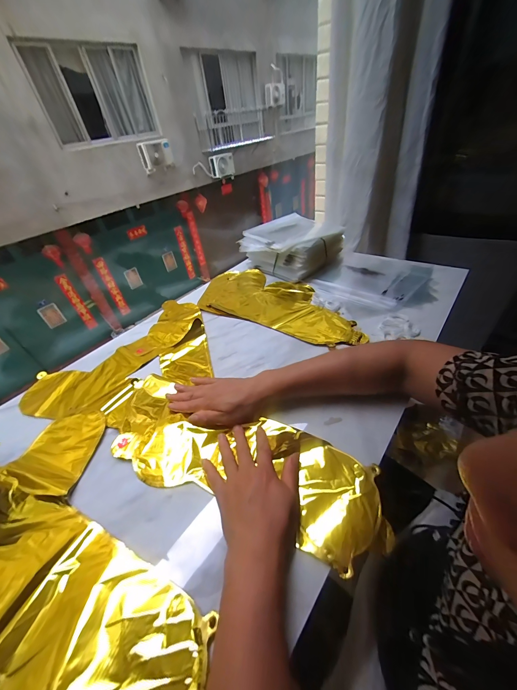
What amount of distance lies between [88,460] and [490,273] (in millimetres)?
1447

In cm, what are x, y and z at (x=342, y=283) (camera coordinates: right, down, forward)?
(22.0, -15.8, 67.7)

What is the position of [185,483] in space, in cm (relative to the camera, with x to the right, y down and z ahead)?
(-9.8, 18.5, 34.6)

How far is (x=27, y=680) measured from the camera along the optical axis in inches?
8.95

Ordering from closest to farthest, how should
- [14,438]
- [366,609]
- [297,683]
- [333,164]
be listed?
[297,683]
[366,609]
[14,438]
[333,164]

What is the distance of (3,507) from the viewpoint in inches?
13.37

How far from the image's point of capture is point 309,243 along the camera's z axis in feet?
2.310

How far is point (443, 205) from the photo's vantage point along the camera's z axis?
49.03 inches

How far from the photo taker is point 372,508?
297 millimetres

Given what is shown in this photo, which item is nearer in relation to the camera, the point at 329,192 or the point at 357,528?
the point at 357,528

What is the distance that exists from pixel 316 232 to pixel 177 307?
0.453 metres

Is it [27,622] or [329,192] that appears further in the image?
[329,192]

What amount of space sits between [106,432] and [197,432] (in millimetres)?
155

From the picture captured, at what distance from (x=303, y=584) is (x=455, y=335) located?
148.2cm

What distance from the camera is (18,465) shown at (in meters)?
0.384

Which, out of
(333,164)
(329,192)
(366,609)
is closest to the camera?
(366,609)

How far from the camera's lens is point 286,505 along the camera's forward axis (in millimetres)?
279

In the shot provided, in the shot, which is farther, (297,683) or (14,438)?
(14,438)

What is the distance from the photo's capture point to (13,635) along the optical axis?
0.813 feet

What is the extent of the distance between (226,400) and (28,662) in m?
0.303

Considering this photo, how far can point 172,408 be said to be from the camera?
42.8 cm

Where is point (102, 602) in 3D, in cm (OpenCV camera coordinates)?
(-15.7, 25.9, 26.1)

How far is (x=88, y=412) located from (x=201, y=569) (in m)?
0.318
